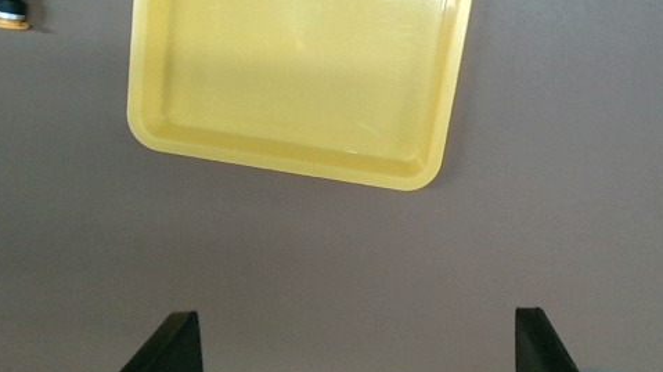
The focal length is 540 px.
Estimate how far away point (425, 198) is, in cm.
59.3
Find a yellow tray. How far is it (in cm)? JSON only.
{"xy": [299, 32], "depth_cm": 56.1}
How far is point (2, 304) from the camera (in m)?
0.633
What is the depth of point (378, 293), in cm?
61.7
